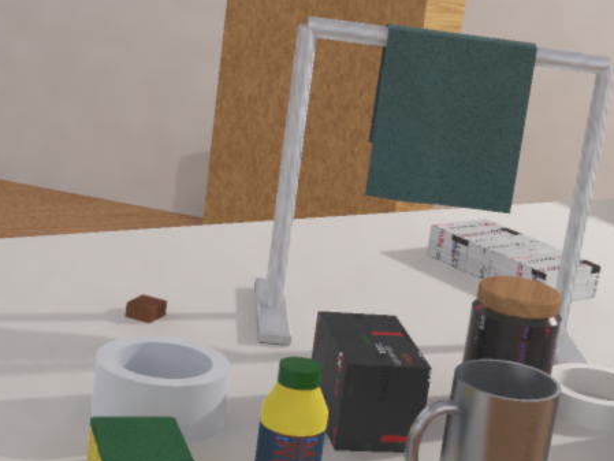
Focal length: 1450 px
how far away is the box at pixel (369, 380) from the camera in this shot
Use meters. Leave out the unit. 1.12
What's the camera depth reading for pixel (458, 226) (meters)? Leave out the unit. 1.68
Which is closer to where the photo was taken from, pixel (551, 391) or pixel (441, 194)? pixel (551, 391)
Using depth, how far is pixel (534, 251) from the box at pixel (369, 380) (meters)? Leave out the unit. 0.55
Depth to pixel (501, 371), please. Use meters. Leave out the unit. 1.07
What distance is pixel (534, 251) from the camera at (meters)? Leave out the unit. 1.62
